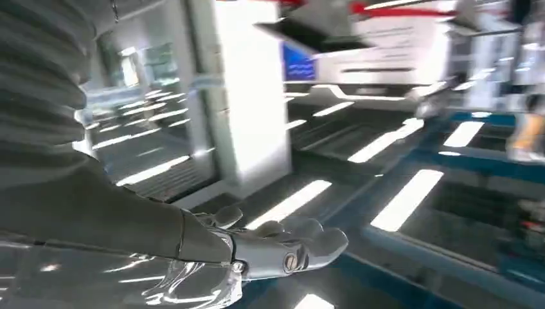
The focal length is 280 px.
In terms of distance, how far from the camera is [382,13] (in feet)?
5.27
